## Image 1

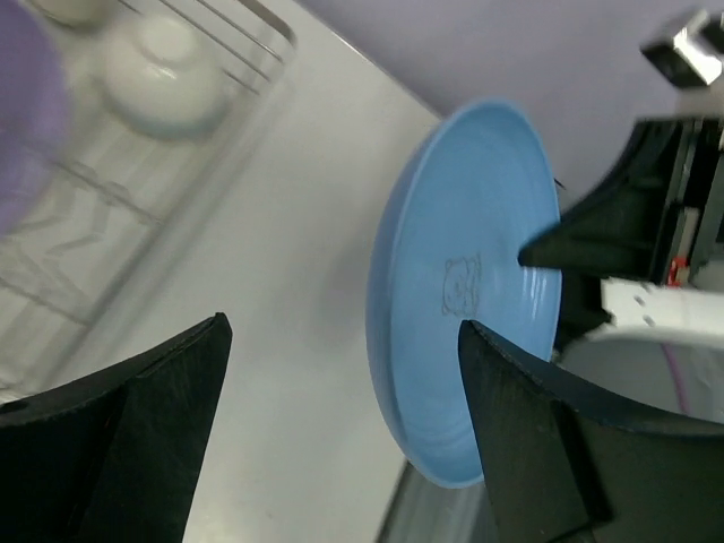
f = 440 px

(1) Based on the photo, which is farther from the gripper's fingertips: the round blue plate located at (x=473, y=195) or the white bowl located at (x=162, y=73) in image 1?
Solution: the white bowl
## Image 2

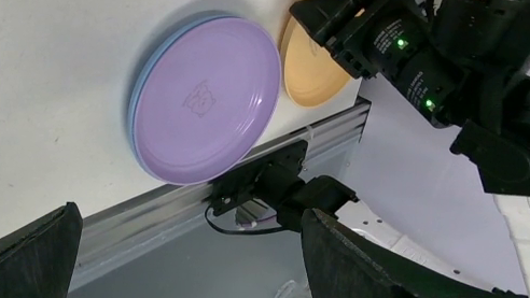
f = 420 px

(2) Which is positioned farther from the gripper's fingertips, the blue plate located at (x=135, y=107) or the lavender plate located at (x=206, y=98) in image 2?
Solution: the lavender plate
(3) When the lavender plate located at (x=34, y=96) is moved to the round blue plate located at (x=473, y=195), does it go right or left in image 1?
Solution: right
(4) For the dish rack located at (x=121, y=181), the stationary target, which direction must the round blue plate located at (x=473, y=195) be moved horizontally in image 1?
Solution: left
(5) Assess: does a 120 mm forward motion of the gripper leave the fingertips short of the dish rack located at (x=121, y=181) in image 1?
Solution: yep
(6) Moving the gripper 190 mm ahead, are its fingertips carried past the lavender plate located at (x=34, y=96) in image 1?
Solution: nope
